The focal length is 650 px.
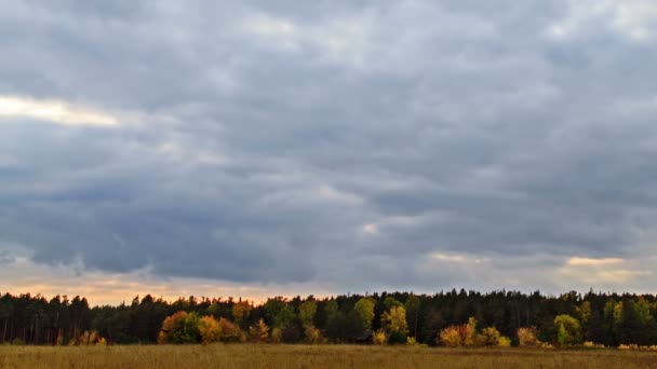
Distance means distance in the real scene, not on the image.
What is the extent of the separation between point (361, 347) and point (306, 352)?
20.3 m

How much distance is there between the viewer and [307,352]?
170ft

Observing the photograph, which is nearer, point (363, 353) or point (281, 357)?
point (281, 357)

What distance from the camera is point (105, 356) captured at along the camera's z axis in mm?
32938

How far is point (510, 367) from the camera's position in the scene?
33938mm

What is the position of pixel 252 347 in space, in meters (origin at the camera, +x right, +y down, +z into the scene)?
(-6.58, 14.14, 56.06)

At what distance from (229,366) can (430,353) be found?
99.1ft

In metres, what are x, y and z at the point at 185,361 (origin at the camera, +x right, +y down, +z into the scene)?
(-6.34, 7.87, 28.72)

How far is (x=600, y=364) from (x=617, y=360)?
6.84 m

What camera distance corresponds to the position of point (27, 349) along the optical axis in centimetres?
4297

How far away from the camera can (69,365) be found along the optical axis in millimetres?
26938

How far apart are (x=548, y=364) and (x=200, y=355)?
20.0 meters

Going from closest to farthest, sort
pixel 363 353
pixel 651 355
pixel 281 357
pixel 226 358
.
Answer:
pixel 226 358, pixel 281 357, pixel 363 353, pixel 651 355

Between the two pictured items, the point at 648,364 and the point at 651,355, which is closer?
the point at 648,364

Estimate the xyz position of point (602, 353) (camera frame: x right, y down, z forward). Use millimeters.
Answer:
(28541, 17620, 67625)

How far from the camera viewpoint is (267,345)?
7219cm

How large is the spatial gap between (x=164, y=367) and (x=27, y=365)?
5439mm

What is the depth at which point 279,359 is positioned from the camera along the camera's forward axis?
3388cm

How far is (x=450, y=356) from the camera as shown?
44344mm

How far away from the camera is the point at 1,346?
46156 mm

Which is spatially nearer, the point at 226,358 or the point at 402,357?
the point at 226,358

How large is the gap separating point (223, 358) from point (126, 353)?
24.1 ft

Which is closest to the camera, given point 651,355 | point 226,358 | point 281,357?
point 226,358
